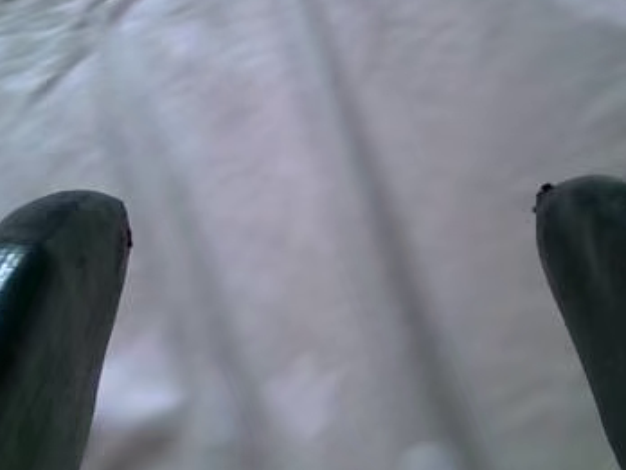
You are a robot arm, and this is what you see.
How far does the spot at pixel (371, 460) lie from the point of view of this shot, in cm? About 21.3 centimeters.
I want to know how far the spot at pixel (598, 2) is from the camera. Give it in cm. It's roughly 28.6 centimeters from the lens.
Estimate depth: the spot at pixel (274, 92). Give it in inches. 12.0 inches, roughly.
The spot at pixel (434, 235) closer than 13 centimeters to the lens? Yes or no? No
